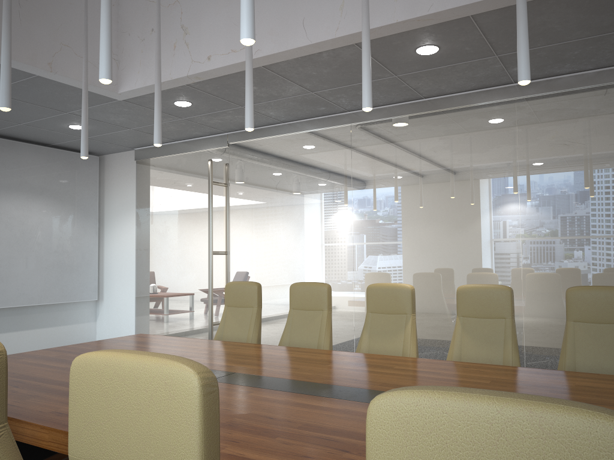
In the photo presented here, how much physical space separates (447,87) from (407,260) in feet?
6.65

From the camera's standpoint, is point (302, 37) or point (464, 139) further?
point (464, 139)

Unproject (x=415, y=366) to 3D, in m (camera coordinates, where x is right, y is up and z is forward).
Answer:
(0.73, -0.91, 3.56)

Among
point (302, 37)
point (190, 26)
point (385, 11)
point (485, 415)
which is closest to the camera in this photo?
point (485, 415)

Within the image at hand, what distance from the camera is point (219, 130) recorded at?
767 cm

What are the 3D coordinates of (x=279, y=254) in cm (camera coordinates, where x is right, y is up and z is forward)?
(-37, -33, 731)

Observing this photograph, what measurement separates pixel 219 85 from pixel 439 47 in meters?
2.33

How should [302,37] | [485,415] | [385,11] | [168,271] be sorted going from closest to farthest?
[485,415] → [385,11] → [302,37] → [168,271]

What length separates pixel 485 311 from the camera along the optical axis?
415 centimetres

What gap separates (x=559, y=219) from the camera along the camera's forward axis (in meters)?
5.52

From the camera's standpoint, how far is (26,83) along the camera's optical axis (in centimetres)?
558

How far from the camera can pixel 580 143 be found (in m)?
5.45

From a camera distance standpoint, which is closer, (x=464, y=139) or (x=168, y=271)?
(x=464, y=139)

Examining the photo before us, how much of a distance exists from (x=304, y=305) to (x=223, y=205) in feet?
10.8

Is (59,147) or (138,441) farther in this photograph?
(59,147)

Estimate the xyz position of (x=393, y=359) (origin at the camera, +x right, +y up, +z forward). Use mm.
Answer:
(623, -930, 3826)

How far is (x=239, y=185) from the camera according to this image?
304 inches

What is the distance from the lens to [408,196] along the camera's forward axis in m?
6.39

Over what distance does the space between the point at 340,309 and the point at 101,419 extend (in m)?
5.66

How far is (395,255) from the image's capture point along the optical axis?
6.44m

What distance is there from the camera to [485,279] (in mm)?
5879

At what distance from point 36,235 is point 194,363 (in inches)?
316

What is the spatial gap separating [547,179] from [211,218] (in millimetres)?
4467
